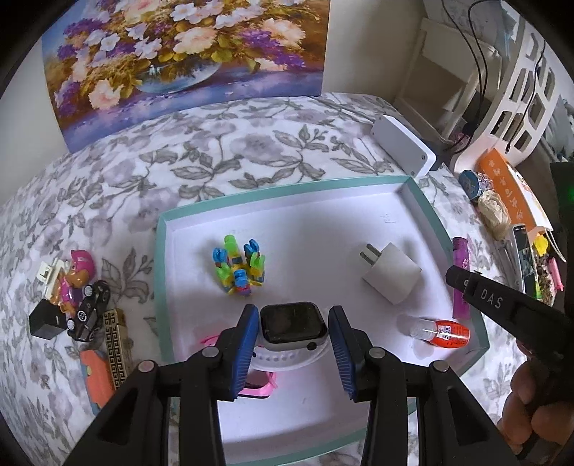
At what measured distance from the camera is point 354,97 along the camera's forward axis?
39.3 centimetres

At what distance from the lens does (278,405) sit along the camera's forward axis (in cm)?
14.6

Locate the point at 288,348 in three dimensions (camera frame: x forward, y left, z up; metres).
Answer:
(0.107, 0.001, -0.050)

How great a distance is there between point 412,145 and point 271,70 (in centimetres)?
28.5

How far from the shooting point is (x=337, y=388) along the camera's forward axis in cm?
15.6

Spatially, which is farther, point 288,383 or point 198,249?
point 198,249

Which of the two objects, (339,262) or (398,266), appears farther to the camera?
(339,262)

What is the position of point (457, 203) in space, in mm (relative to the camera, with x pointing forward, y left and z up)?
(275, -270, 79)

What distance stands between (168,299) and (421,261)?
261 millimetres

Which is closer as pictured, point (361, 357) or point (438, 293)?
point (361, 357)

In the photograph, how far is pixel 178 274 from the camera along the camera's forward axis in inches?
7.41

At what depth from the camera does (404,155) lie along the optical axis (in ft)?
0.90

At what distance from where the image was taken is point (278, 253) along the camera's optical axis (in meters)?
0.21

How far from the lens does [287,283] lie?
0.635 feet

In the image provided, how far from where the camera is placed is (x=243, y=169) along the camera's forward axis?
10.02 inches

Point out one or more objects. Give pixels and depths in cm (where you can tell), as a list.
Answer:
- orange-capped glue bottle (445, 332): 16.1 cm
- white charger plug (391, 272): 17.8 cm
- black toy car (90, 312)
- patterned bar (117, 344): 13.9 cm
- white box (404, 144): 26.8 cm
- colourful block toy (240, 266): 16.2 cm

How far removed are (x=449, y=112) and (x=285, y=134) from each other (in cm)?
66.7

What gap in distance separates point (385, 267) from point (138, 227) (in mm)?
262
